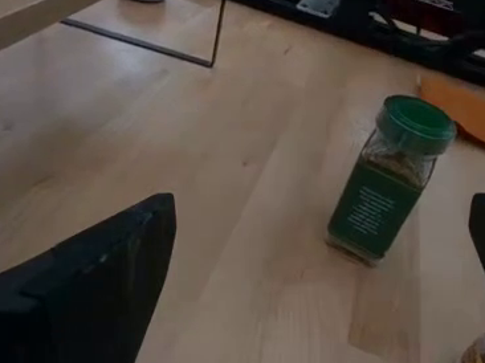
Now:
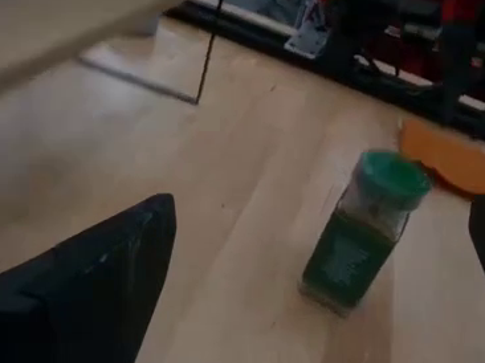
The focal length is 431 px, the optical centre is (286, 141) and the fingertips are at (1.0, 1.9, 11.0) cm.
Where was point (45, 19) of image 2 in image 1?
out of view
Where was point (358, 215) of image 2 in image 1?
[383, 162]
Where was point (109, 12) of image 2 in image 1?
out of view
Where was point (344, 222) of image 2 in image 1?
[369, 170]
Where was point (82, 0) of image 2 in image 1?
out of view
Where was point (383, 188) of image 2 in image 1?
[409, 132]
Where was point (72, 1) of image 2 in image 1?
out of view
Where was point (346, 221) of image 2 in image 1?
[371, 170]
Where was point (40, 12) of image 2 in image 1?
out of view
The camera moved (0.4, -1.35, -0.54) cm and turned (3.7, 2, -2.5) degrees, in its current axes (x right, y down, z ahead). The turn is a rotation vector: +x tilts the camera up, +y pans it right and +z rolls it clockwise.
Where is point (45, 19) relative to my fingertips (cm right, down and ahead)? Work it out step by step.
Same point in image 1: out of view, so can't triangulate
Depth ≈ 19.6 cm
Right of the camera = (x - centre x) * depth / focal length = (45 - 286) * 19.6 / 431 = -11.0 cm
Down from the camera = (y - centre y) * depth / focal length = (19 - 141) * 19.6 / 431 = -5.5 cm
Offset = (right, down, depth) - fingertips = (-11.0, -5.5, 19.6) - (1.0, 1.9, 11.0) = (-12.0, -7.4, 8.6) cm
Between the fingers? no
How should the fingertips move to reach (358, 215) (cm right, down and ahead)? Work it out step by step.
Same point in image 1: (383, 162)
Lens distortion: small
With the camera's turn undone = (383, 162) rotated by (-3.7, -2, 2.5) degrees = (366, 194)
Disparity in y = 194 - 215 = -21 px
Pixels from centre = 194 - 141 = 53 px
Depth = (focal length * move down - pixels from centre * move ahead) / disparity = (431 * (-1.35) - 53 * (-0.54)) / (-21) = (-581.85 - (-28.62)) / (-21) = -553.23 / (-21) = 26.3 cm
Right of the camera = (x - centre x) * depth / focal length = (358 - 286) * 26.3 / 431 = 4.4 cm
Down from the camera = (y - centre y) * depth / focal length = (215 - 141) * 26.3 / 431 = 4.5 cm
Offset = (right, down, depth) - fingertips = (4.4, 4.5, 26.3) - (1.0, 1.9, 11.0) = (3.4, 2.6, 15.3) cm
Between the fingers? no
